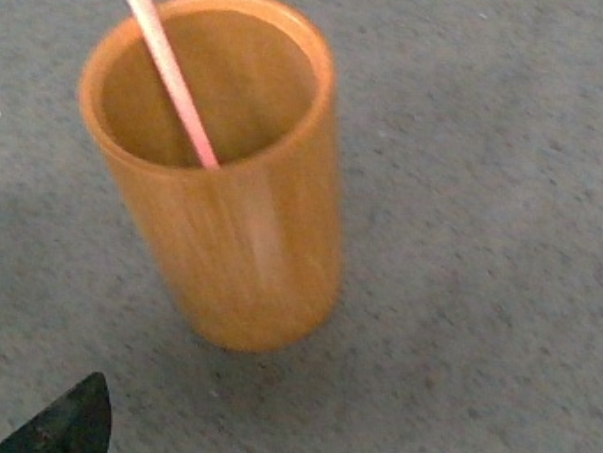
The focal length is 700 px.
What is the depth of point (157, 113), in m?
0.245
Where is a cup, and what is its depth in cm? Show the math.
Pixel: (244, 231)
Opposite edges: (135, 217), (333, 118)
Size in the image = √((333 − 135)² + (217 − 118)²) = 221 px
Actual size ≈ 7.0 cm
Distance from the camera = focal length × actual size / size in the image = 700 × 7.0 / 221 = 22.2 cm
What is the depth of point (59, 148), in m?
0.364
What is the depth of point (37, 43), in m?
0.407
